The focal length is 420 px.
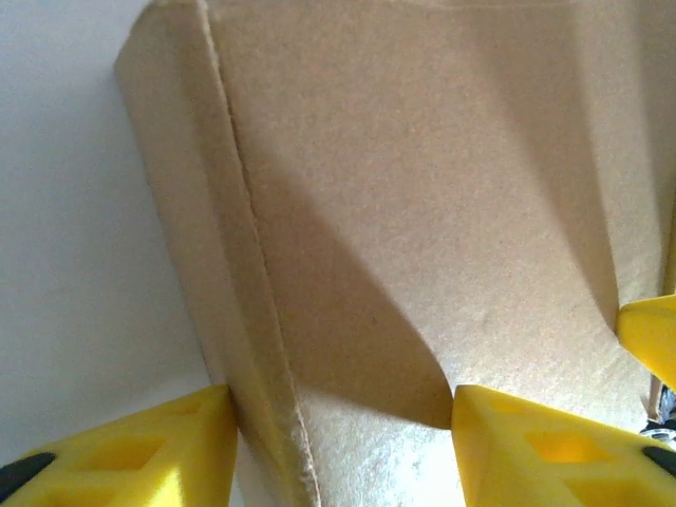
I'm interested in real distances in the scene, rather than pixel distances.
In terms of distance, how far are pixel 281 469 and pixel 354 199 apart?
0.051m

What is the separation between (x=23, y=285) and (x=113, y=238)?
0.019 m

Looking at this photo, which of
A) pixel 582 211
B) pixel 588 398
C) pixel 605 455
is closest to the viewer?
pixel 605 455

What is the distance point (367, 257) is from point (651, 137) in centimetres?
10.8

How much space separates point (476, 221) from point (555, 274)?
1.43 inches

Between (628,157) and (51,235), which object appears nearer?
(51,235)

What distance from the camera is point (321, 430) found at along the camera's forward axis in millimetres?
76

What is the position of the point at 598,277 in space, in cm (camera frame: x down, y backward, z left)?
(0.7, -12.3, -7.7)

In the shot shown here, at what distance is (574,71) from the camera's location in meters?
0.097

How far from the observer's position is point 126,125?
8.7 centimetres

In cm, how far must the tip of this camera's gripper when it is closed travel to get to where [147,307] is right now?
5.1

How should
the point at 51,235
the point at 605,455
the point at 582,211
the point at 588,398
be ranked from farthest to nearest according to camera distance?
the point at 588,398 > the point at 582,211 > the point at 51,235 > the point at 605,455

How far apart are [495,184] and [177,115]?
6.5 cm

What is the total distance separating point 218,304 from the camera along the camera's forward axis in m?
0.076

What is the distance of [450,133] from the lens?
0.080 meters

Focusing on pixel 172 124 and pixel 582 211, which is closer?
pixel 172 124

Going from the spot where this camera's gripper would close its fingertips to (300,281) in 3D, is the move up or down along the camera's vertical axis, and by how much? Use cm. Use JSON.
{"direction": "up", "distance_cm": 3.0}

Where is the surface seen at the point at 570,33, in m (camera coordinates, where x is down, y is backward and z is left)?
(-0.050, -0.094, -0.053)

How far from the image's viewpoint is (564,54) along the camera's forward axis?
3.72 inches

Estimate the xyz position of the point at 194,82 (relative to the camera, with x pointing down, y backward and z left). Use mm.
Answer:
(-23, -56, 19)

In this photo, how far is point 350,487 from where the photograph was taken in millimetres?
83

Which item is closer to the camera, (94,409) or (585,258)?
(94,409)

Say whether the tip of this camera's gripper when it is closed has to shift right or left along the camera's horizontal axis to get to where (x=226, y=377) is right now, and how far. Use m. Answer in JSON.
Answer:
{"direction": "left", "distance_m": 0.026}

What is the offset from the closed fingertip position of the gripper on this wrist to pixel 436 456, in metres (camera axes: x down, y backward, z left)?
(0.013, -0.003, -0.021)

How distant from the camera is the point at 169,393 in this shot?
104 mm

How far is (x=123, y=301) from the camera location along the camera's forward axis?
0.306 feet

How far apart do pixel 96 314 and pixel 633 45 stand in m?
0.150
